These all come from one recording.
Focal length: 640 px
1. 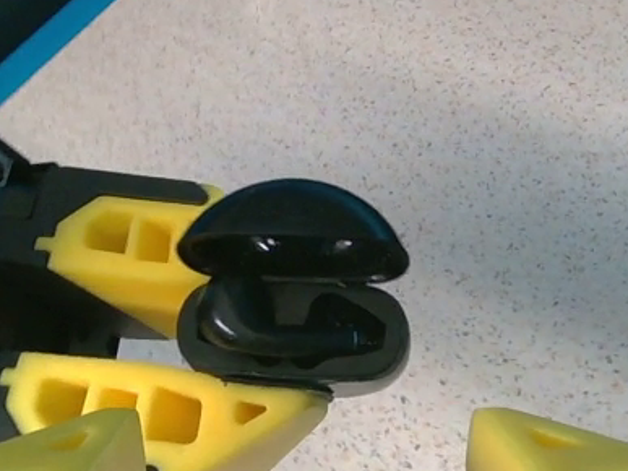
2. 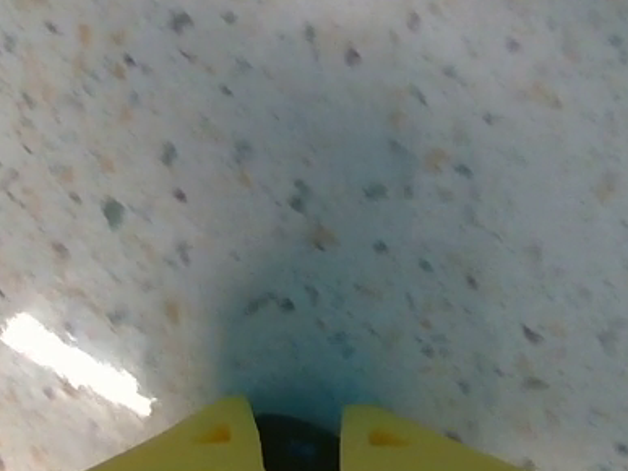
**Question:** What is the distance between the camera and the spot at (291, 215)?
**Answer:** 3.6 inches

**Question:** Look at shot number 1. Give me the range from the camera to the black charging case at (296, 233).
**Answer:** 4.8 inches

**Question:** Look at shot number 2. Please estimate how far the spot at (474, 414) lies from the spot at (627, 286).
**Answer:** 1.1 inches

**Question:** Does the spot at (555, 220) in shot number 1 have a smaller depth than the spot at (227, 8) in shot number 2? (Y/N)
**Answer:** N

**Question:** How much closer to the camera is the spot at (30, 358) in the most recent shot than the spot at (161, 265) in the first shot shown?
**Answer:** 1.8 inches

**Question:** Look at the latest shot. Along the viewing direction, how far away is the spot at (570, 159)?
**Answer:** 3.5 inches

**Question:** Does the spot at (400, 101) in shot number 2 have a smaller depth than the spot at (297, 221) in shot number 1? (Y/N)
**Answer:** Y

